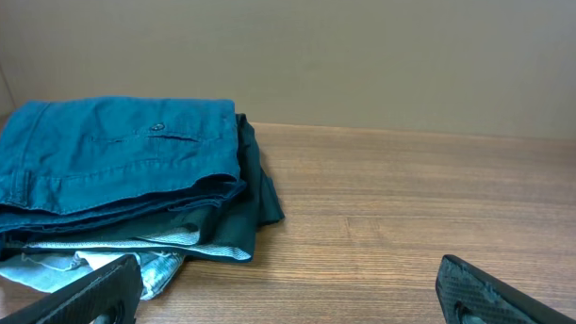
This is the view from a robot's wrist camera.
Operator: What's the camera depth reading for point (403, 53)? Answer in a sentence.
Robot: Point (403, 53) sits 55.0cm from the camera.
Operator: what is distance of point (8, 219) to the camera
Answer in a sentence.
Robot: Measured from the camera, point (8, 219) is 24.3cm away.
Operator: point (282, 48) further than 35cm from cam
(yes/no)
Robot: yes
Operator: How much extra distance from the camera does point (367, 256) have compared with point (123, 209)? Answer in a sentence.
Robot: The depth gap between point (123, 209) and the farther point (367, 256) is 6.7cm.
Operator: distance from camera to point (574, 9)? Answer in a sentence.
Robot: The distance between the lens and point (574, 9) is 50.5cm.
Operator: the depth at point (300, 57)? Answer in a sentence.
Robot: In this image, the depth of point (300, 57) is roughly 55.9cm.
